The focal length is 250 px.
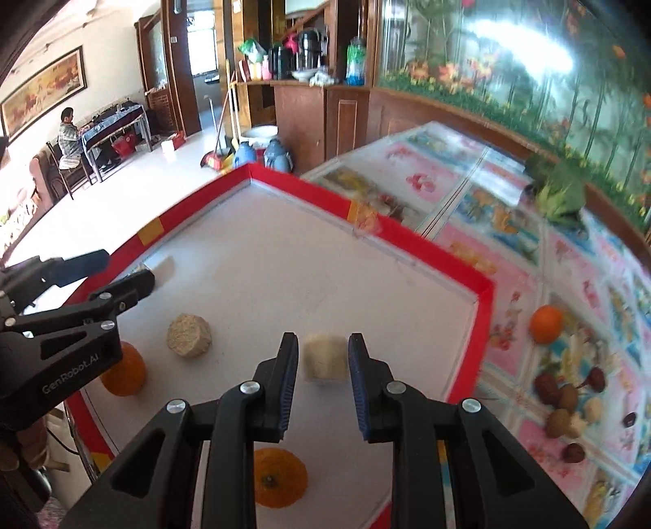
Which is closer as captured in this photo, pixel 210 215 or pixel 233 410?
pixel 233 410

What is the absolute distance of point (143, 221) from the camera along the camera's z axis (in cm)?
143.5

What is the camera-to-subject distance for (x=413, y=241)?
18.4 centimetres

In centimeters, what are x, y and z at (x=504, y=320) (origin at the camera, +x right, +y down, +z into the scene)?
(15.1, 3.7, 16.6)

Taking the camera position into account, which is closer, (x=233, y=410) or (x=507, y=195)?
(x=233, y=410)

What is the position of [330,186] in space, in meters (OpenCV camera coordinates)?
(0.009, -0.096, 0.262)

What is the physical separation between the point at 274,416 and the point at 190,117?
3.656 meters

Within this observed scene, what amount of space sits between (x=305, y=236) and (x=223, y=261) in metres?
0.069

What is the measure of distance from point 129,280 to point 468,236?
29.5 centimetres

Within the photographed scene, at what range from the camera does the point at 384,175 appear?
291 millimetres

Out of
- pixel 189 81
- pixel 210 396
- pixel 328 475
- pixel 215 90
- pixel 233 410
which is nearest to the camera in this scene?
pixel 233 410

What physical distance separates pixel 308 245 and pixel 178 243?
11.5cm

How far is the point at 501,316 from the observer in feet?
0.553

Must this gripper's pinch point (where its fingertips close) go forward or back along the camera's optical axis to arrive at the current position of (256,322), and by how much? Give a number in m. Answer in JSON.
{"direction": "forward", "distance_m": 0.025}

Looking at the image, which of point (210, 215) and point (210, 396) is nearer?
point (210, 396)

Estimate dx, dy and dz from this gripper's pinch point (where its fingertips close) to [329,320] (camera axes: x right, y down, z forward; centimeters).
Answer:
(0.3, -0.7, 3.0)

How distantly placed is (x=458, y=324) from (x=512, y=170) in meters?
0.439

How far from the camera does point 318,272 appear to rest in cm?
18.3

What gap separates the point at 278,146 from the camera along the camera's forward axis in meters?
1.388

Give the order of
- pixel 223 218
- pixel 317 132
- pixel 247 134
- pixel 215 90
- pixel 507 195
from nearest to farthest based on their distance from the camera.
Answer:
pixel 223 218 < pixel 507 195 < pixel 317 132 < pixel 247 134 < pixel 215 90

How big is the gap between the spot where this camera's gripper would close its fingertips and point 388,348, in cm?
4.6

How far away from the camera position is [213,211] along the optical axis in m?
0.220

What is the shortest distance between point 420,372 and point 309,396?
7.0cm

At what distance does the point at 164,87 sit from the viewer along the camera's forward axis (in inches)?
84.60

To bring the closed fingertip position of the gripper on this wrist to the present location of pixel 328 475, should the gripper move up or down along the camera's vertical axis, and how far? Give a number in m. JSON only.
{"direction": "down", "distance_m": 0.068}

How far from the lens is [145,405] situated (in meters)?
0.110

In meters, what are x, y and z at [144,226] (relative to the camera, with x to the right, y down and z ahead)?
(-0.151, -0.041, 0.170)
